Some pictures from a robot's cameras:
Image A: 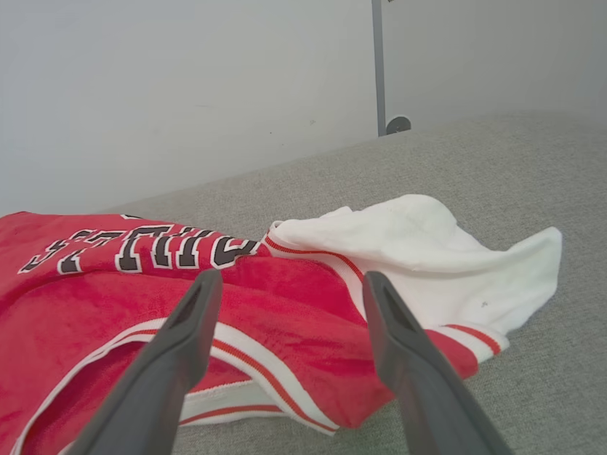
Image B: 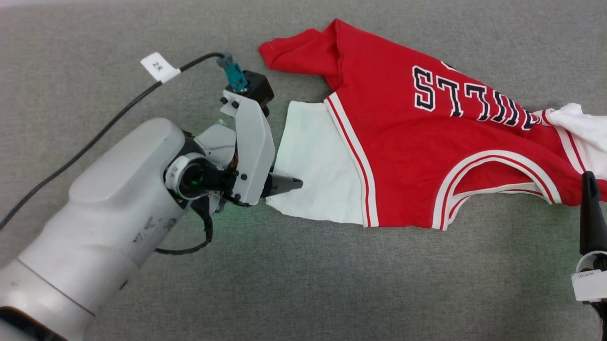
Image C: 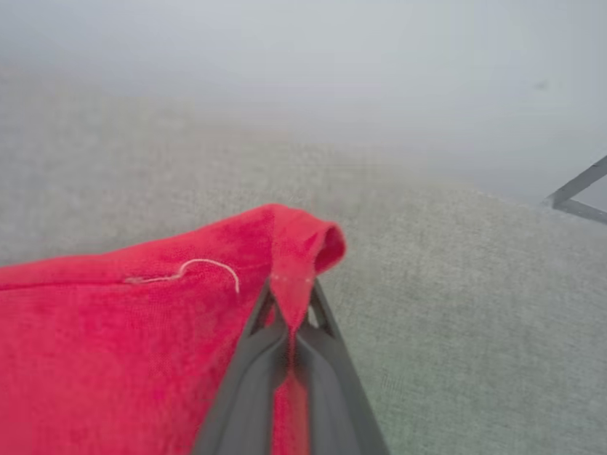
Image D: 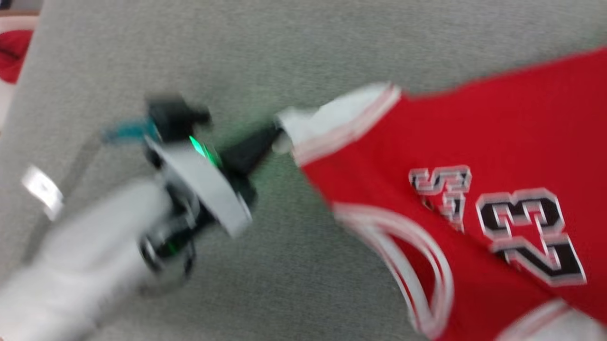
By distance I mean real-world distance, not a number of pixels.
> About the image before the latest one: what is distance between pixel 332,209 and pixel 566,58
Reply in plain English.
Estimated: 19.2 centimetres.
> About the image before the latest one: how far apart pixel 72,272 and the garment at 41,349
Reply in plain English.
It's about 3.7 centimetres.
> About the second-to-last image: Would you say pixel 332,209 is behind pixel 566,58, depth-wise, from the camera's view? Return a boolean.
False
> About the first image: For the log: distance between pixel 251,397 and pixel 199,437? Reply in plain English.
Best guess: 3.7 centimetres.
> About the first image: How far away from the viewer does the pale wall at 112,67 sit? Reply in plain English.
Estimated at 41.2 centimetres.
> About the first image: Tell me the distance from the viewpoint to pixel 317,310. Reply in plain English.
Its depth is about 17.0 centimetres.
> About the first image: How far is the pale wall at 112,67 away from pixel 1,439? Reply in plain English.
About 39.9 centimetres.
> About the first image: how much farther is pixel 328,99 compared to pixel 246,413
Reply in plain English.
31.5 centimetres more distance.
